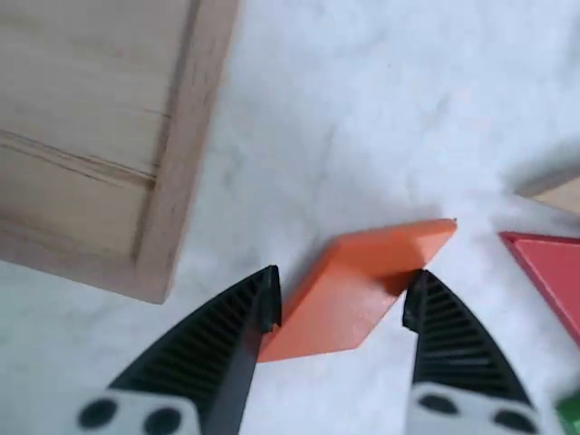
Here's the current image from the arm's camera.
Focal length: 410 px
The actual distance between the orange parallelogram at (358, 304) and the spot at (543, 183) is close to 6.2 centimetres.
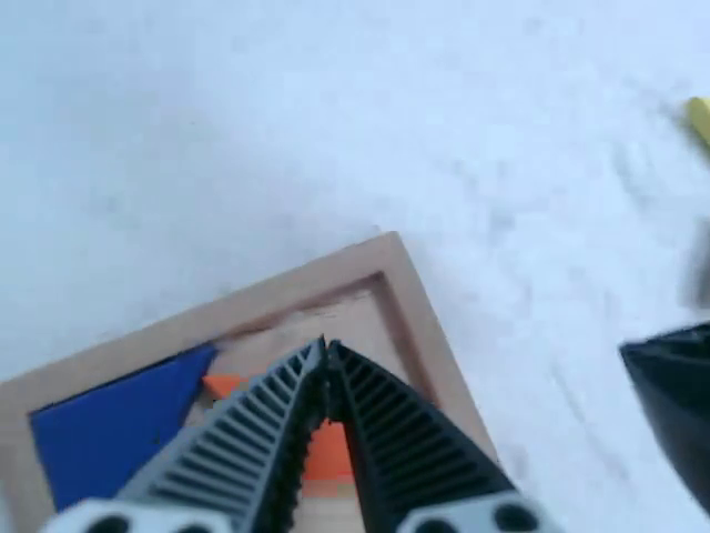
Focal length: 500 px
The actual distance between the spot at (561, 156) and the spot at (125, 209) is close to 12.5 centimetres.
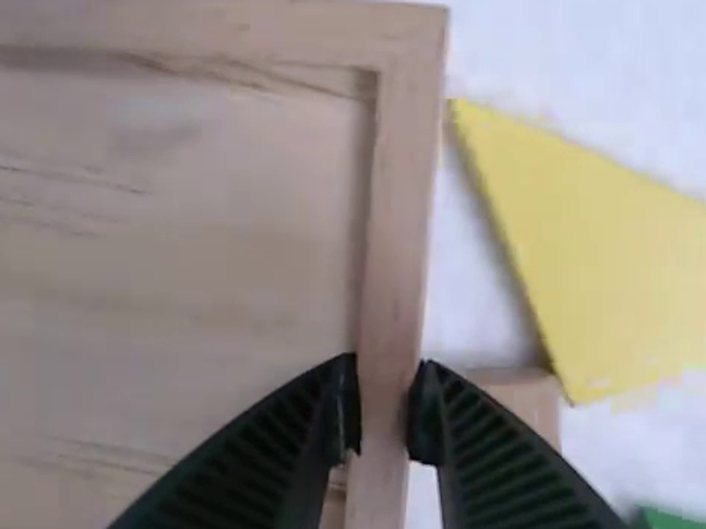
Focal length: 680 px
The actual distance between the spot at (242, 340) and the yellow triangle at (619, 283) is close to 7.5 centimetres.
